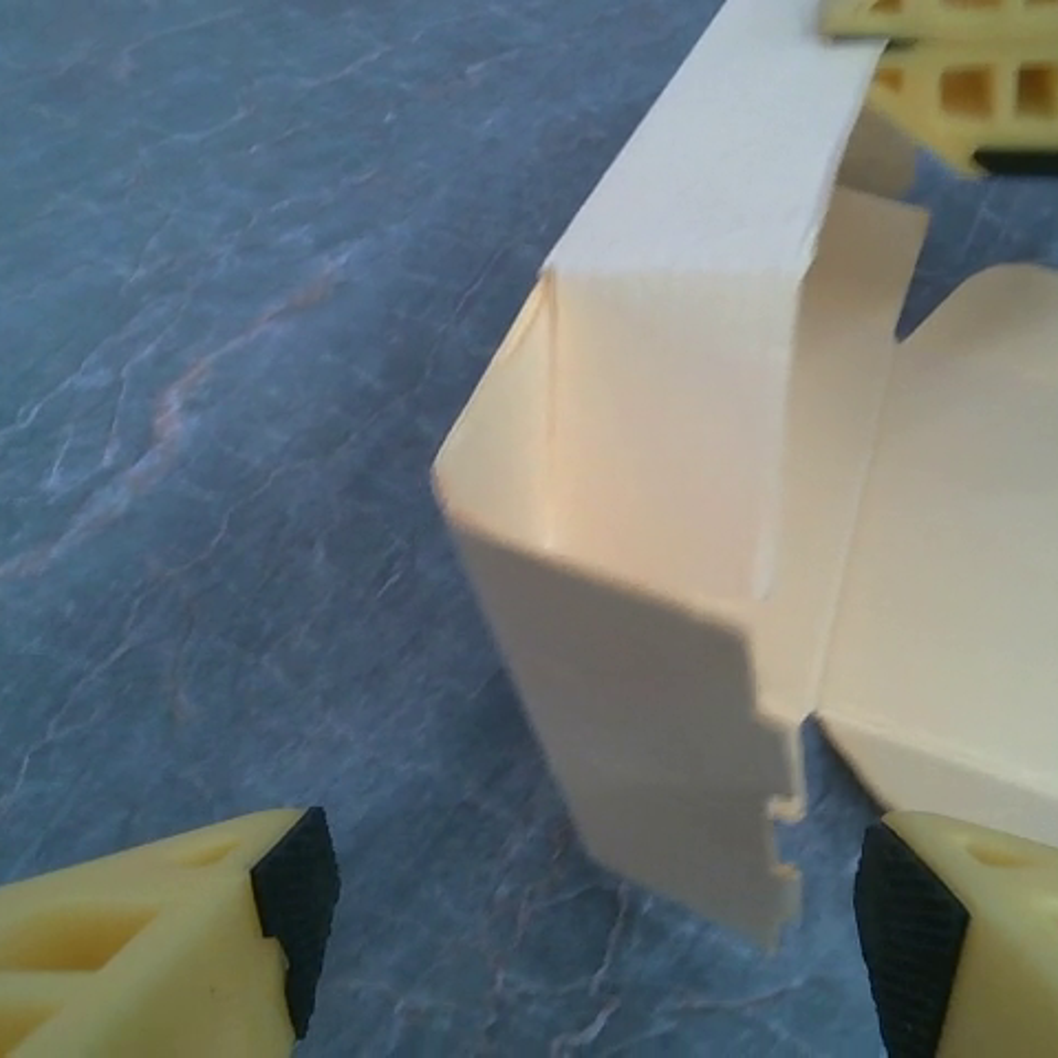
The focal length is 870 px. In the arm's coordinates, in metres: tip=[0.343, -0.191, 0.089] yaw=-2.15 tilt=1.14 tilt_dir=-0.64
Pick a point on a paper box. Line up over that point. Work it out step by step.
Paper box: pixel (986, 545)
Spot straight below the gripper: (551, 1000)
Offset right in the image ≈ 0.111 m
Offset up in the image ≈ 0.108 m
Image right, in the arm's axes = (cos(yaw), sin(yaw)) = (cos(-2.15), sin(-2.15)) = (-0.547, -0.837)
Image up, in the arm's axes = (-sin(yaw), cos(yaw)) = (0.837, -0.547)
Move = offset right × image right + offset up × image up = 0.111 × (-0.547, -0.837) + 0.108 × (0.837, -0.547) = (0.030, -0.152) m
New position = tip + move = (0.343, -0.191) + (0.030, -0.152) = (0.373, -0.343) m
Length of the move = √(0.030² + (-0.152)²) = 0.155 m
Lined up before moving (within 0.02 m)? 0.155 ≥ 0.02, so no
